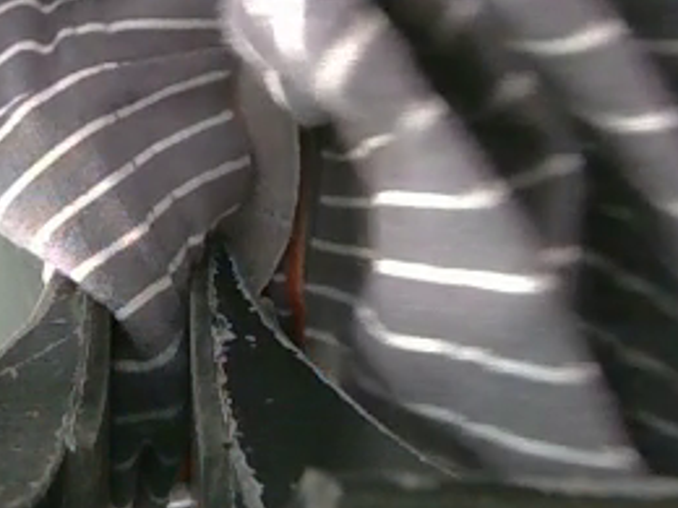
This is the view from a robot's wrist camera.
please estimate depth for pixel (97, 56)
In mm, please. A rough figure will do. It's roughly 117 mm from the lens.
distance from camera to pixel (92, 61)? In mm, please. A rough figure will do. Approximately 116 mm.
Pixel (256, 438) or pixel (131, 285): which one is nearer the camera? Pixel (256, 438).
